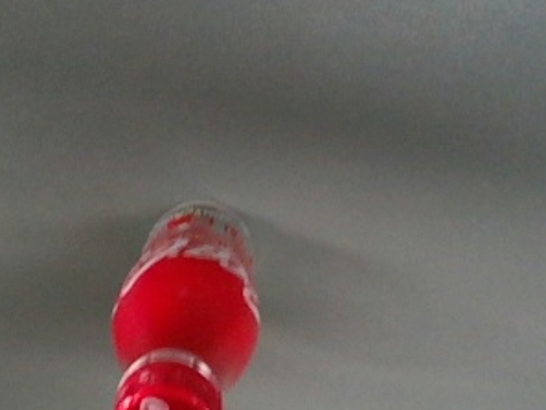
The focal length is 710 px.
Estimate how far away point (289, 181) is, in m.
0.343
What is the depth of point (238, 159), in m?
0.341
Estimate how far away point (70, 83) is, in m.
0.334
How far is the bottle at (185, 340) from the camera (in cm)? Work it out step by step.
Real span ≈ 4.8 cm
Edges: (113, 340), (256, 340)
Span in pixels = 256 − 113 = 143 px
Distance from the camera = focal length × real span ÷ span in pixels = 710 × 4.8 ÷ 143 = 23.8 cm
